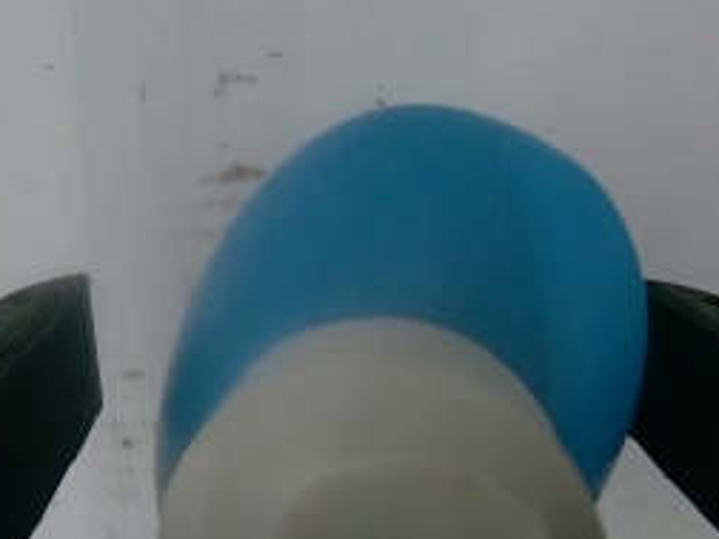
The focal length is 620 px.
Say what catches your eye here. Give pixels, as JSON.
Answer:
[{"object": "white cap", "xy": [375, 489]}, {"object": "bottle", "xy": [432, 249]}]

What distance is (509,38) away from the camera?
0.701ft

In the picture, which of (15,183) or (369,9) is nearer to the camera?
(369,9)

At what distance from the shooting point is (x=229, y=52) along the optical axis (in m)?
0.219

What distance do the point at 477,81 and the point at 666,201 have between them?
7.6cm

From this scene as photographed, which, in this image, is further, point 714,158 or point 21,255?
point 21,255

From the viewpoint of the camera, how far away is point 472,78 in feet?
0.712

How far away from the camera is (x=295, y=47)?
21.8 centimetres

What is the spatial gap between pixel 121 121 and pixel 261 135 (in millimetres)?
55

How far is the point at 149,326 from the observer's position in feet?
0.797

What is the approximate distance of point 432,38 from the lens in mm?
215

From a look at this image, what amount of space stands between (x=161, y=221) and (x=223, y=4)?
0.273 feet

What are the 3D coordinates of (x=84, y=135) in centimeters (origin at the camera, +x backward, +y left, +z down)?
(-22.9, 10.6, -5.2)

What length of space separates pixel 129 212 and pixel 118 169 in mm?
17

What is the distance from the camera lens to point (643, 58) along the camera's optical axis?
213 millimetres

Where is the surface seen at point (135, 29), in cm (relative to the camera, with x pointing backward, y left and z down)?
(-21.9, 8.3, -8.8)

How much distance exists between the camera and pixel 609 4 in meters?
0.210
